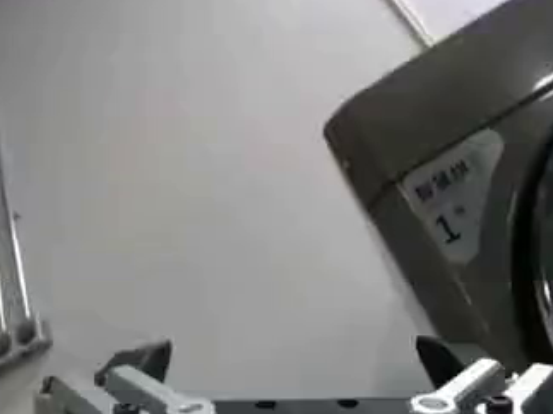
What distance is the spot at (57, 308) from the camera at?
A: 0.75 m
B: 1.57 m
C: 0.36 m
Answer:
B: 1.57 m
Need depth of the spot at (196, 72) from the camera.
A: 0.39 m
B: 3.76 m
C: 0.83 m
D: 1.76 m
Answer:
D: 1.76 m
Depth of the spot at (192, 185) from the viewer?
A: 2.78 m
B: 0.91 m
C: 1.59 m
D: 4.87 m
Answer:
C: 1.59 m
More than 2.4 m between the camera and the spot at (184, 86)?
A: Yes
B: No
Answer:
B: No
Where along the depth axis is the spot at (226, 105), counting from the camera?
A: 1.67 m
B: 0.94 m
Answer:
A: 1.67 m
